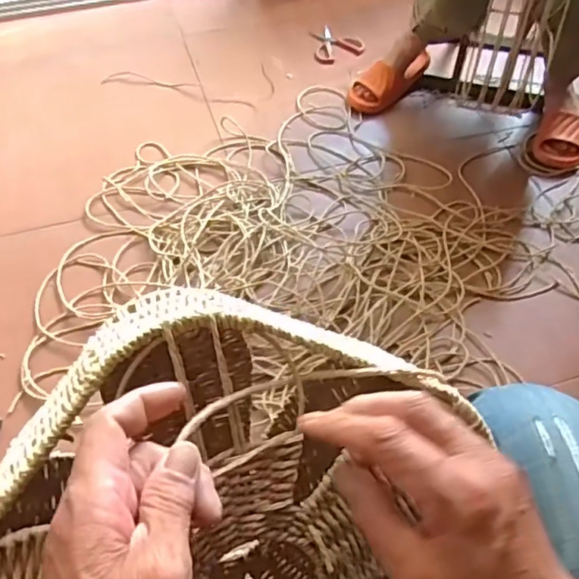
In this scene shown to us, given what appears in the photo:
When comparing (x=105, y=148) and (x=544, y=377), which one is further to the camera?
(x=105, y=148)

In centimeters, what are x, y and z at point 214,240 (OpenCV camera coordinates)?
(-13.8, -9.0, 109.9)

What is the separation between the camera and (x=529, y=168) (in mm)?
1228

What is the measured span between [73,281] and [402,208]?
0.63m

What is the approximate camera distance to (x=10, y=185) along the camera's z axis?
120.1 centimetres

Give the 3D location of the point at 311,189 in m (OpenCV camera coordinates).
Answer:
(0.045, -0.202, 1.197)

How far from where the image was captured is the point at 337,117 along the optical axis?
131.7 centimetres

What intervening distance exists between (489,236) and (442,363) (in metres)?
0.30

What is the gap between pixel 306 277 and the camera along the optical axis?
1.01m

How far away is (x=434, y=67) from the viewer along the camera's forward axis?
4.696 ft

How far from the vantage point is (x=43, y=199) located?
1.18 metres

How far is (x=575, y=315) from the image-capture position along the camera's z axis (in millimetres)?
1020

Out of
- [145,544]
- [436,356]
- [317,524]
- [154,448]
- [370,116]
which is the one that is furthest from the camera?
[370,116]

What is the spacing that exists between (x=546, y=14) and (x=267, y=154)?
0.57m

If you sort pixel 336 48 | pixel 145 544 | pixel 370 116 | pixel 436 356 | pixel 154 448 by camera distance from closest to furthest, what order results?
pixel 145 544 < pixel 154 448 < pixel 436 356 < pixel 370 116 < pixel 336 48

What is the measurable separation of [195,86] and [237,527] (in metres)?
1.21

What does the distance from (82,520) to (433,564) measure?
16.6 cm

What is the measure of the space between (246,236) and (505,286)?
1.544ft

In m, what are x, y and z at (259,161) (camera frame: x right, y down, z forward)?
(-0.062, -0.267, 1.235)

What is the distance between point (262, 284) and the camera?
3.386 ft

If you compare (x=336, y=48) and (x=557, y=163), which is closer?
(x=557, y=163)

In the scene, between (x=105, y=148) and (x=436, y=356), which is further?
(x=105, y=148)

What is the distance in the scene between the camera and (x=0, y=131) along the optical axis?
50.74 inches
